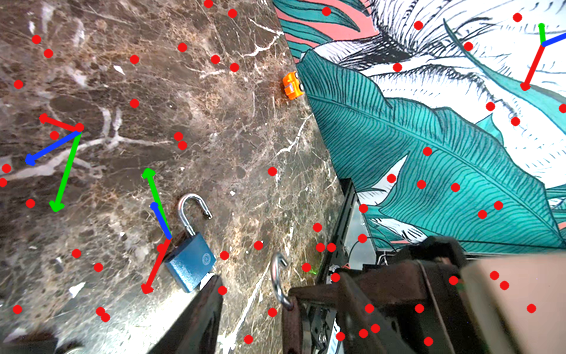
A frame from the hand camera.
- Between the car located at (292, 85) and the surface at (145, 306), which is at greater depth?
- the car located at (292, 85)
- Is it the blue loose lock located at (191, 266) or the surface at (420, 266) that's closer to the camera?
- the surface at (420, 266)
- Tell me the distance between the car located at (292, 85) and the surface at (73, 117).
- 31.7 cm
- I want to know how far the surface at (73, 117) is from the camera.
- 14.7 cm
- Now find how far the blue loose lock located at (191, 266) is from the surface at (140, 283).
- 3.9 cm
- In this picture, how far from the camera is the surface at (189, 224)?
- 19.3 cm
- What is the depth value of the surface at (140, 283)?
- 16.2 cm
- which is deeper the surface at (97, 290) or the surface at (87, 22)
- the surface at (87, 22)
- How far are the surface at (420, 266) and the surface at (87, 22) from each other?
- 29.4 cm
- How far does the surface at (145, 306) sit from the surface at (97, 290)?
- 3.8 cm
